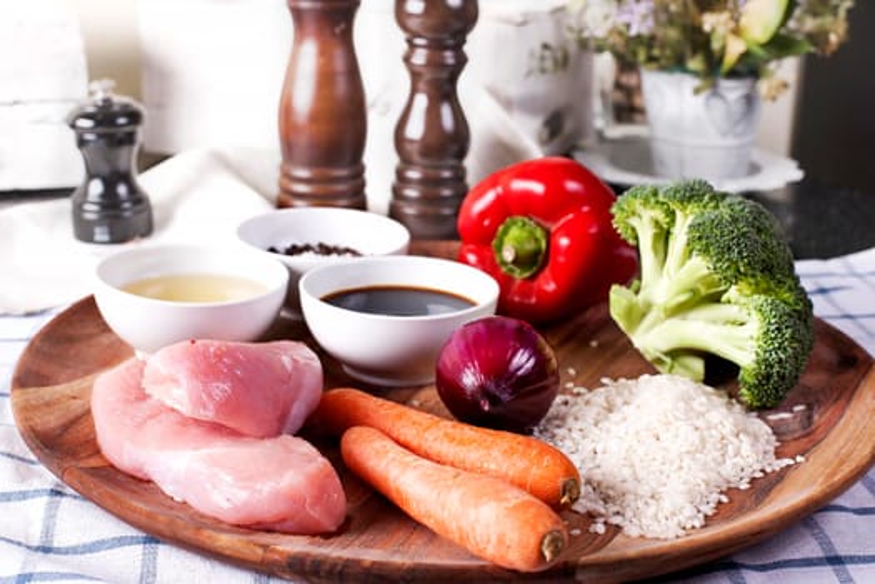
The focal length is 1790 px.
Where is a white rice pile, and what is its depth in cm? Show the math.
Position in the image: (659, 453)
Opposite edges: (535, 432), (792, 463)
Size in the image = √((792 − 535)² + (463 − 432)²) = 259 px
Actual size ≈ 12.5 cm
Distance = focal length × actual size ÷ size in the image = 1790 × 12.5 ÷ 259 = 86.4 cm
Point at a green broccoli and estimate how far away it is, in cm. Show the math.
Position in the image: (712, 287)
Opposite edges: (634, 187), (792, 387)
Size in the image = √((792 − 634)² + (387 − 187)²) = 255 px
Actual size ≈ 13.7 cm
Distance = focal length × actual size ÷ size in the image = 1790 × 13.7 ÷ 255 = 96.2 cm
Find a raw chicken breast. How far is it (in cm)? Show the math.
Position in the image: (215, 463)
Opposite edges: (92, 406), (342, 519)
Size in the image = √((342 − 92)² + (519 − 406)²) = 274 px
Actual size ≈ 12.5 cm
Distance = focal length × actual size ÷ size in the image = 1790 × 12.5 ÷ 274 = 81.7 cm
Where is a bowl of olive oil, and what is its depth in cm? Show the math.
Position in the image: (189, 294)
Opposite edges: (95, 296), (285, 291)
Size in the image = √((285 − 95)² + (296 − 291)²) = 190 px
Actual size ≈ 10.6 cm
Distance = focal length × actual size ÷ size in the image = 1790 × 10.6 ÷ 190 = 99.9 cm
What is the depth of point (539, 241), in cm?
108.0
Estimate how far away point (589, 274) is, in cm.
105.6
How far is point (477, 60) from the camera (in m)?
1.332
